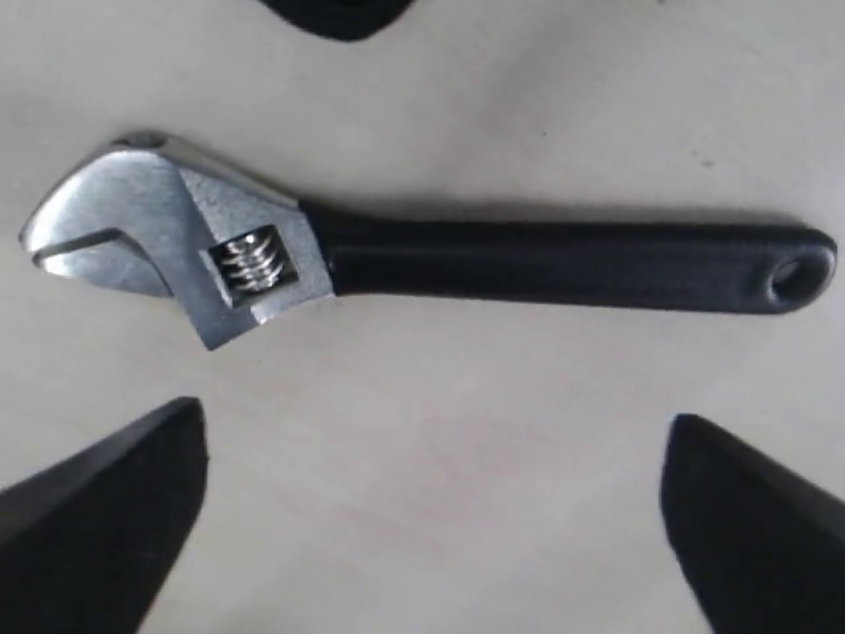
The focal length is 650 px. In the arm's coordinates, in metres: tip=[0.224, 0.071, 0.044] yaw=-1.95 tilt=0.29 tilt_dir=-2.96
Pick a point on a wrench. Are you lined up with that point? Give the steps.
Wrench: at (437, 251)
Going straight down, the gripper lands at: (392, 299)
Gap right in the picture ≈ 0.010 m
Gap up in the picture ≈ 0.019 m
Picture right, in the arm's axes = (cos(yaw), sin(yaw)) = (cos(-1.95), sin(-1.95)) = (-0.370, -0.929)
Picture up, in the arm's axes = (-sin(yaw), cos(yaw)) = (0.929, -0.370)
Move = gap right * picture right + gap up * picture up = 0.010 * (-0.370, -0.929) + 0.019 * (0.929, -0.370) = (0.014, -0.016) m
New position = tip + move = (0.224, 0.071) + (0.014, -0.016) = (0.238, 0.055) m
Distance to move = sqrt(0.014^2 + (-0.016)^2) = 0.021 m
Lined up (within 0.02 m)? 0.021 >= 0.02, so no
